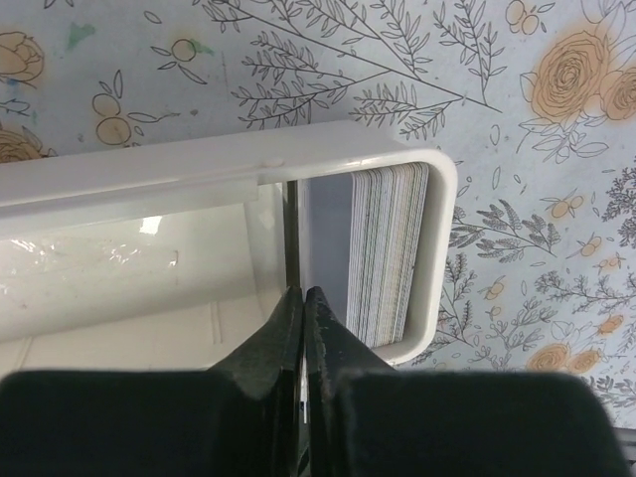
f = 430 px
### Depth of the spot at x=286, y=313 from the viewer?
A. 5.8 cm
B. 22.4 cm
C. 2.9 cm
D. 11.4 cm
D

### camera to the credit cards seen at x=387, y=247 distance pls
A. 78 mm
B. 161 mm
B

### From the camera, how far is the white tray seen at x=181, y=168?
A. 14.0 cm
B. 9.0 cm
A

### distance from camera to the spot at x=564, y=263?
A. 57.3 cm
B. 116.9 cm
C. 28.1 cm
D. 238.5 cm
C

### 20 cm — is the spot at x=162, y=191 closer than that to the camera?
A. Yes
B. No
A

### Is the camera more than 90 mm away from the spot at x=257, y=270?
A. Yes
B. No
A

